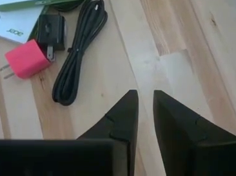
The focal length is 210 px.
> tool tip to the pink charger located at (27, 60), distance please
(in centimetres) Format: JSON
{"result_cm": 18.7}
